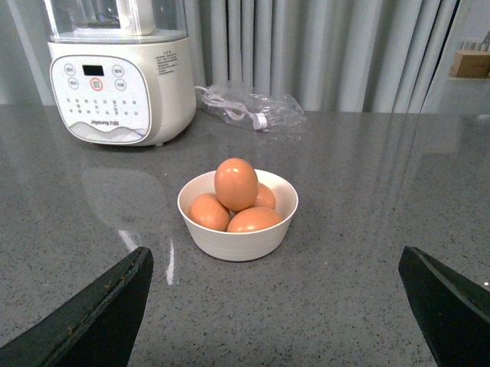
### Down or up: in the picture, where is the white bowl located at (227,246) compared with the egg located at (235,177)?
Down.

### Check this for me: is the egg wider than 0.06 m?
No.

